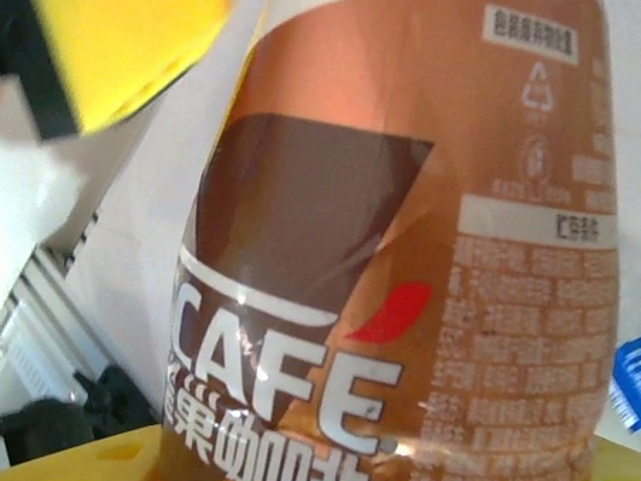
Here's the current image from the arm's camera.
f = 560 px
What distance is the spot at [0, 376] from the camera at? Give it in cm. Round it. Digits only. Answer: 69
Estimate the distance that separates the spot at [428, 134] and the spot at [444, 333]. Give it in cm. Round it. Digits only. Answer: 2
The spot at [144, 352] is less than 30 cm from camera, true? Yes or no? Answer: No.
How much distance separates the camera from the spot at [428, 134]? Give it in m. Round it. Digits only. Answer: 0.05
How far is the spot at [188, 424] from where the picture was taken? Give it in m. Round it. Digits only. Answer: 0.06
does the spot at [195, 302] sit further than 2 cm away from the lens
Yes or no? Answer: Yes.
